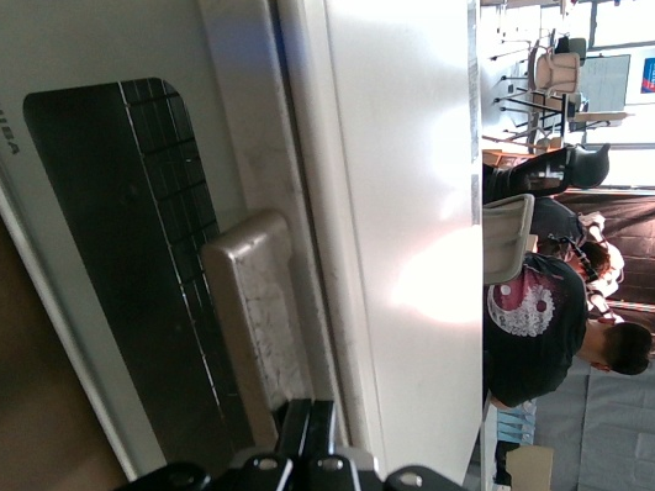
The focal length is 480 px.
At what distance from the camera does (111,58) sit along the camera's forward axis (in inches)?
6.26

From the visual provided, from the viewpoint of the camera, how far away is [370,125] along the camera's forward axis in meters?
0.16

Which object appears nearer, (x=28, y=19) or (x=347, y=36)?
(x=347, y=36)

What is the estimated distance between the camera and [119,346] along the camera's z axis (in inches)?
10.30

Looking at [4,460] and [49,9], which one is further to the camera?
[4,460]

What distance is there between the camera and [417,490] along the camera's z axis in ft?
0.32

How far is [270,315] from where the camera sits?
0.14 m

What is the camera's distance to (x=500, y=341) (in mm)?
1728

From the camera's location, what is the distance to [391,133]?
0.572 feet

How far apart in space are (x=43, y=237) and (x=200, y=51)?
0.502 ft

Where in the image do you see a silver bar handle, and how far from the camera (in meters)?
(252,317), 0.135 meters

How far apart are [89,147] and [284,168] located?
144mm

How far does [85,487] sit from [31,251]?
0.546ft

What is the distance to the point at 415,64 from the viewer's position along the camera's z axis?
0.621ft

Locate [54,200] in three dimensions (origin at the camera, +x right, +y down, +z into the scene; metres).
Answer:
(-0.125, -0.021, 0.224)

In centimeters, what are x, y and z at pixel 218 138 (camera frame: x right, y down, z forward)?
(-3.3, -3.3, 14.8)

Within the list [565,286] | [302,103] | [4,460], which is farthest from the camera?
[565,286]
